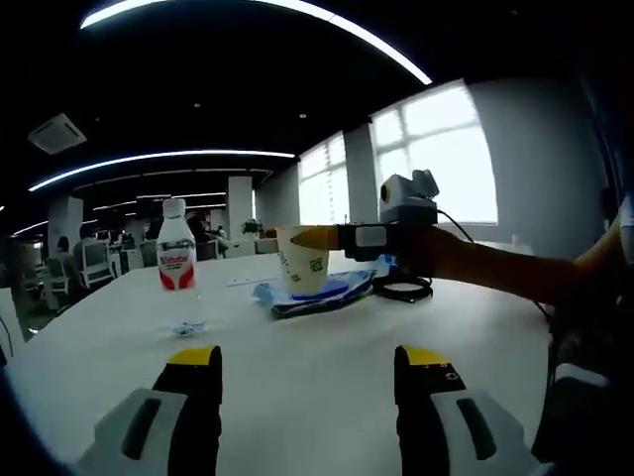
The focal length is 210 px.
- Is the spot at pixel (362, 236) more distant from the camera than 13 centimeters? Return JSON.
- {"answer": true}
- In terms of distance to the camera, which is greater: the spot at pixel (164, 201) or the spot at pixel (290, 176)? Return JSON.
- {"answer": "spot at pixel (290, 176)"}
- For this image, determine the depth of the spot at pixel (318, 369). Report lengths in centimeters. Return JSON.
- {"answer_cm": 17.4}
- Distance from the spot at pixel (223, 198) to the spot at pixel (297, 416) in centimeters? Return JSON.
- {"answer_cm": 646.4}
